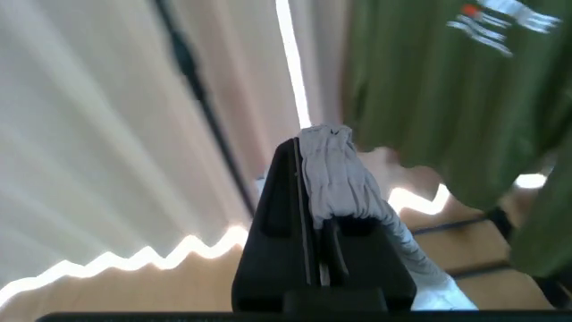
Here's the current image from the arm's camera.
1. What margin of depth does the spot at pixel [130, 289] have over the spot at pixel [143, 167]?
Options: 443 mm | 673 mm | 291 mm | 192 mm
291 mm
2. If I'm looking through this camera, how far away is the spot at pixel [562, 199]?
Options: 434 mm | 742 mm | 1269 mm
434 mm
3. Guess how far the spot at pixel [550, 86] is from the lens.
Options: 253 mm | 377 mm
377 mm
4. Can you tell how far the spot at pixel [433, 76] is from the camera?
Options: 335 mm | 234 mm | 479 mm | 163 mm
479 mm
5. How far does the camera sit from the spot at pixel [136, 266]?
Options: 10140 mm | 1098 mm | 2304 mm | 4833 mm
1098 mm
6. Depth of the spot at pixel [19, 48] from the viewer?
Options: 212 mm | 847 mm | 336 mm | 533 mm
533 mm
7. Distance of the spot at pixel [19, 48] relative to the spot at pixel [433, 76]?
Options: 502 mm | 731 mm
731 mm
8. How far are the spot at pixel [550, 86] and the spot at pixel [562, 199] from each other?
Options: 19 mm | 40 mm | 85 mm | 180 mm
180 mm
